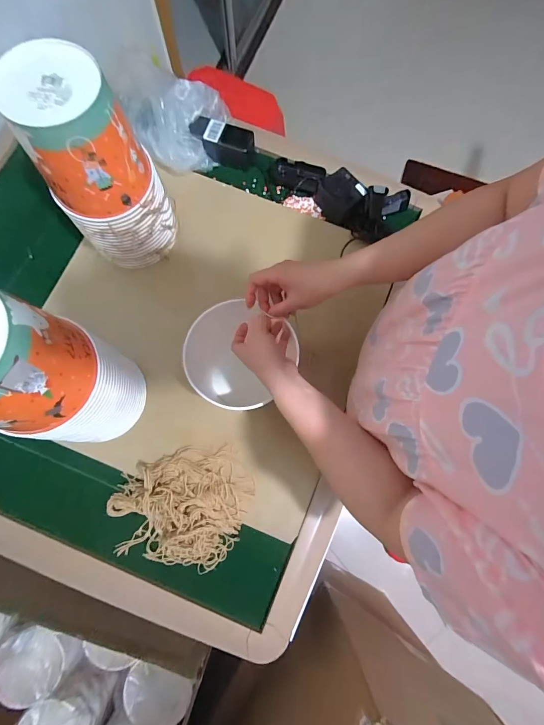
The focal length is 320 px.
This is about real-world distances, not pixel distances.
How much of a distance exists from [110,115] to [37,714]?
1197 millimetres

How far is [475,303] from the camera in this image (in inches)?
10.41

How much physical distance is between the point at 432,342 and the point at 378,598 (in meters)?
1.171

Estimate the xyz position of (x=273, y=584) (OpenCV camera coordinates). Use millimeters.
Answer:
(3, 372, 497)

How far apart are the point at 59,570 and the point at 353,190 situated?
2.798ft

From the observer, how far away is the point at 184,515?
49.0 centimetres

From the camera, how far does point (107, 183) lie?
1.588 feet

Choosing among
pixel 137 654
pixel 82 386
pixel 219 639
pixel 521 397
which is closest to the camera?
pixel 521 397

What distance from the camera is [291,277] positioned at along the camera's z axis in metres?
0.420

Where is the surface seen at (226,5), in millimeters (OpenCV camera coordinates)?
(-261, -2069, 2118)

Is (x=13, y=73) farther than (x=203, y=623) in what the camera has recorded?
No

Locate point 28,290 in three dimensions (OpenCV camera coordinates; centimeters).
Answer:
(-54.4, -15.3, 75.1)

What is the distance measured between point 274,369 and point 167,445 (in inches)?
11.12

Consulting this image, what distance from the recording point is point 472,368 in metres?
0.241

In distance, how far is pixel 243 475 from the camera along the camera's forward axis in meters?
0.540

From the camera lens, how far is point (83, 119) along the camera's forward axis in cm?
42.2

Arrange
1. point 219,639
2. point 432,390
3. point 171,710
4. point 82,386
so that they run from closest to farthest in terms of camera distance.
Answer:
point 432,390 < point 82,386 < point 219,639 < point 171,710

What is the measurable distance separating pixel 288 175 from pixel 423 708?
3.219ft

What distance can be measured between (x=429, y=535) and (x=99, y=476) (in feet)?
1.707

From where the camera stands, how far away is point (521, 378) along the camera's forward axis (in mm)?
205

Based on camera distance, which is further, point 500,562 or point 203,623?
point 203,623

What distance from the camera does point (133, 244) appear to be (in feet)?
1.952

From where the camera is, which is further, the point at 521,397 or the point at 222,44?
the point at 222,44
